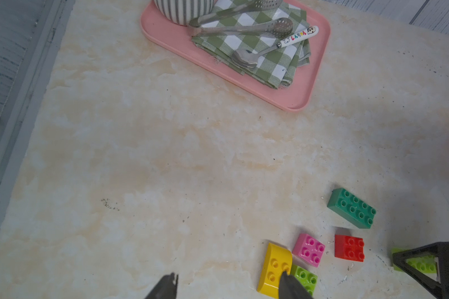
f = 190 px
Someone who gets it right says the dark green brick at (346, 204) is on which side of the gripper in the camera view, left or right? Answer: right
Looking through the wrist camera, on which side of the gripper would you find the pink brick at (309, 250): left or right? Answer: right
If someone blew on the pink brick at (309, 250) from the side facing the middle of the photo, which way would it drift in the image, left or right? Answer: right
